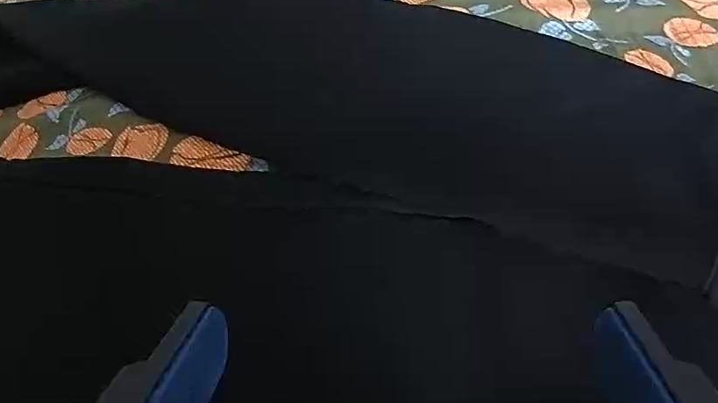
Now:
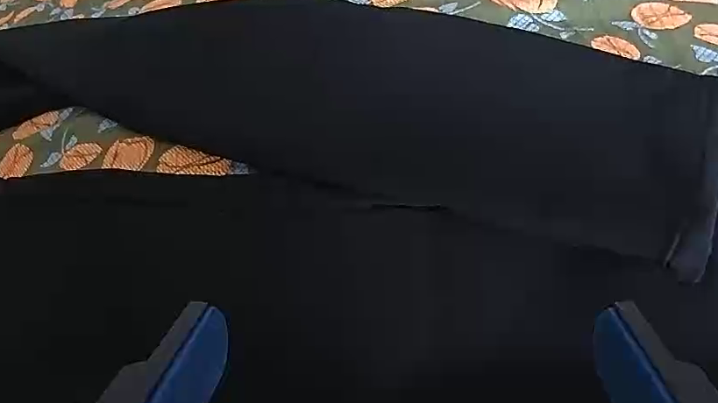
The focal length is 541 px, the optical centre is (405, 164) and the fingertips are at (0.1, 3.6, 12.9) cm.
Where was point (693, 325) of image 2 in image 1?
out of view
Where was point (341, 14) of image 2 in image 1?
[367, 8]
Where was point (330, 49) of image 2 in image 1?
[354, 44]
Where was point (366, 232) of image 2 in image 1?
[393, 242]
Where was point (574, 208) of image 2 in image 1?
[611, 228]
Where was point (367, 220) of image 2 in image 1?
[392, 229]
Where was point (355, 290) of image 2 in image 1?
[381, 304]
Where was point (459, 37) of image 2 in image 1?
[489, 40]
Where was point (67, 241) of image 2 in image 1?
[72, 231]
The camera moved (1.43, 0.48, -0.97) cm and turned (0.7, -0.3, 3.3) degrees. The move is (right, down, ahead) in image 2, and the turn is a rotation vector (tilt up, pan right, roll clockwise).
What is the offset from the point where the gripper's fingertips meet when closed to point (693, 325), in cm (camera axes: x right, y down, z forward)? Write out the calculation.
Match in image 1: out of view, so can't triangulate
Depth ≈ 15.5 cm
Right of the camera ≈ 9.5 cm
Down from the camera ≈ 5.3 cm
From the fingertips = (right, down, depth) - fingertips = (9.5, 5.3, 15.5) - (0.1, 3.6, 12.9) = (9.4, 1.7, 2.6) cm
If I closed now, would that point be between the fingertips? no
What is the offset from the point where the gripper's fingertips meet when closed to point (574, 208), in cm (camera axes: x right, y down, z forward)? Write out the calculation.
Match in image 1: (611, 228)
Lens distortion: too large to triangulate
Depth ≈ 20.1 cm
Right of the camera ≈ 6.5 cm
Down from the camera ≈ 1.7 cm
From the fingertips = (right, down, depth) - fingertips = (6.5, 1.7, 20.1) - (0.1, 3.6, 12.9) = (6.4, -1.9, 7.2) cm
If I closed now, would that point be between the fingertips? no
